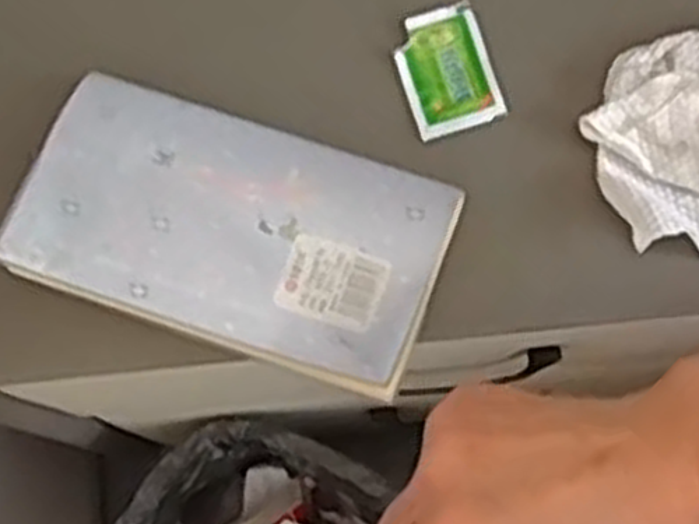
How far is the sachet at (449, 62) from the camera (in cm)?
49.5
